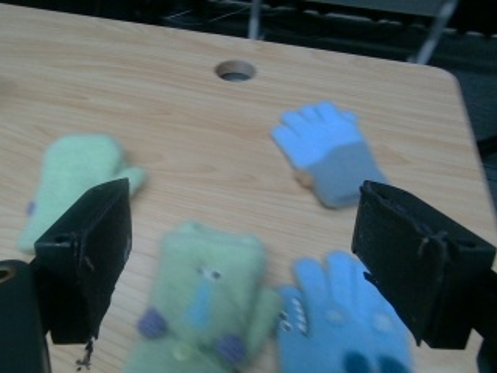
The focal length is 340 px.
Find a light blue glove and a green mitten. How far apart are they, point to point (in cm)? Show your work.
Light blue glove: at (317, 137), depth: about 31.0 cm
Green mitten: at (208, 319), depth: about 19.0 cm
Difference across the image: about 15.6 cm
Depth difference = 31.0 - 19.0 = 12.0 cm
Distance = sqrt(difference across the image^2 + depth difference^2) = sqrt(15.6^2 + 12.0^2) = 19.7 cm
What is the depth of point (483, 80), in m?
1.51
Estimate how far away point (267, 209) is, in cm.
26.8
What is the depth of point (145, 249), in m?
0.24
